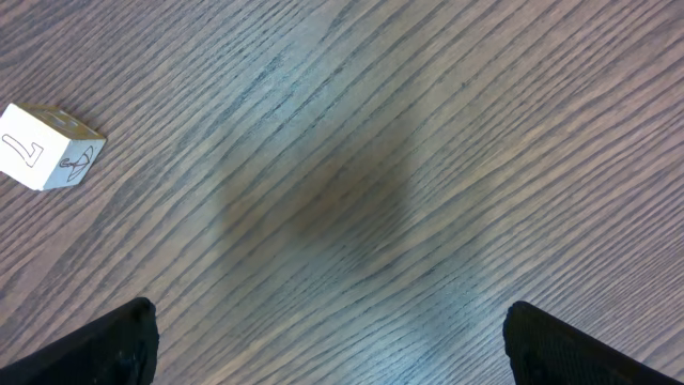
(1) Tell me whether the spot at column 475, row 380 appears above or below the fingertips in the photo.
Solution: below
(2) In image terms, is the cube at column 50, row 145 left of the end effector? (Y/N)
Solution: Y
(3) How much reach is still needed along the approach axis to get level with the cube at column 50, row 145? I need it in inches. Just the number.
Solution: 3.1
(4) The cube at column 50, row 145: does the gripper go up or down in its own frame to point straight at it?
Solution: up
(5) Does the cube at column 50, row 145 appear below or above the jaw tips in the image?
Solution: above
